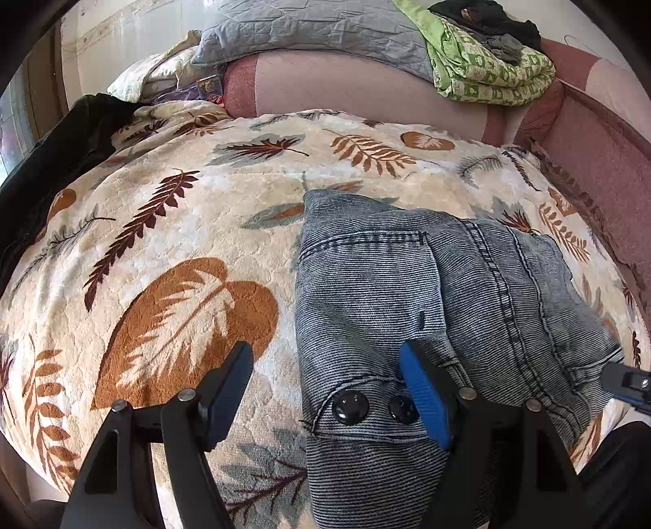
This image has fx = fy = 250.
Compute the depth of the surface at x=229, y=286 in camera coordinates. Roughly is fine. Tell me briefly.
About 176 millimeters from the camera.

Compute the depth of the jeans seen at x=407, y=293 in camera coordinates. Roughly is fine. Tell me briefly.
About 125 millimeters from the camera.

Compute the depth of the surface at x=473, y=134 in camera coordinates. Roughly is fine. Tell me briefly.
About 519 millimeters from the camera.

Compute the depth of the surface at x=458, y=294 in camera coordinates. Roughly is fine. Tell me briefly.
About 124 millimeters from the camera.

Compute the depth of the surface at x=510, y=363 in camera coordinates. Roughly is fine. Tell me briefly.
About 105 millimeters from the camera.

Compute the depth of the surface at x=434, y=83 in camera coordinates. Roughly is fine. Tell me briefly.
About 412 millimeters from the camera.

